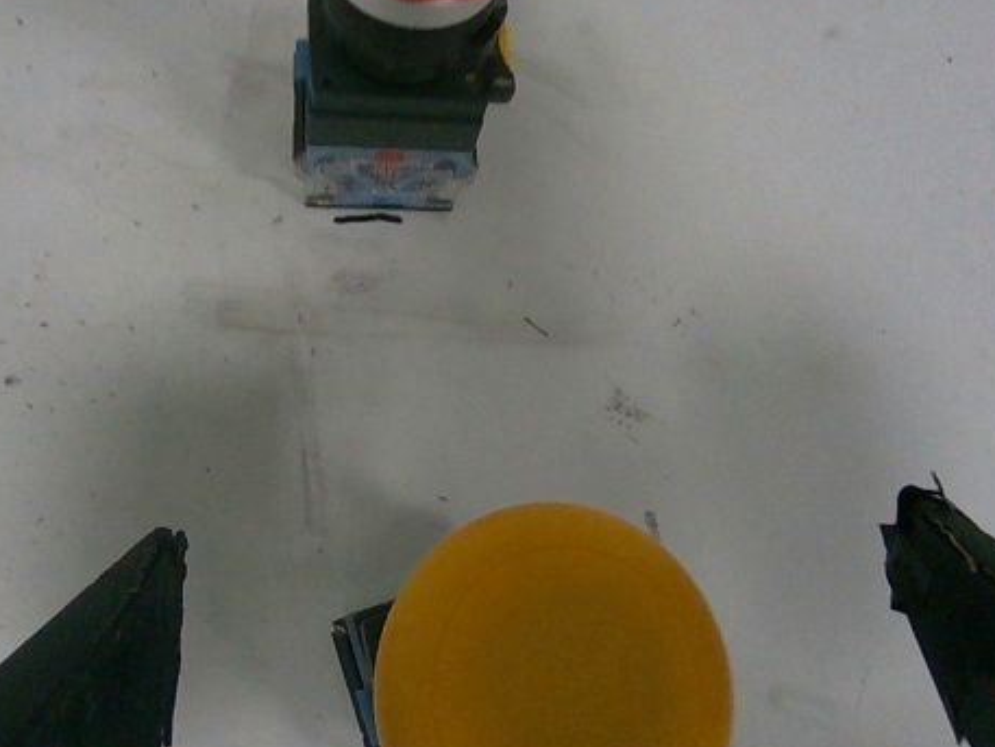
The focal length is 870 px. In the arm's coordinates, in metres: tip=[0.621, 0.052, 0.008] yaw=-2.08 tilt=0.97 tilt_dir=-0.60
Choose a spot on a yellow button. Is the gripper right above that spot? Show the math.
Yellow button: pixel (558, 678)
Going straight down, the gripper lands at: (503, 531)
Offset right in the picture ~ 0.003 m
Offset up in the picture ~ -0.016 m
Picture right, in the arm's axes = (cos(yaw), sin(yaw)) = (cos(-2.08), sin(-2.08)) = (-0.487, -0.873)
Picture up, in the arm's axes = (-sin(yaw), cos(yaw)) = (0.873, -0.487)
Move = offset right * picture right + offset up * picture up = 0.003 * (-0.487, -0.873) + (-0.016) * (0.873, -0.487) = (-0.015, 0.005) m
Goal = tip + move = (0.621, 0.052) + (-0.015, 0.005) = (0.606, 0.057) m
Length of the move = sqrt((-0.015)**2 + 0.005**2) = 0.016 m
Lined up (within 0.02 m)? 0.016 < 0.02, so yes
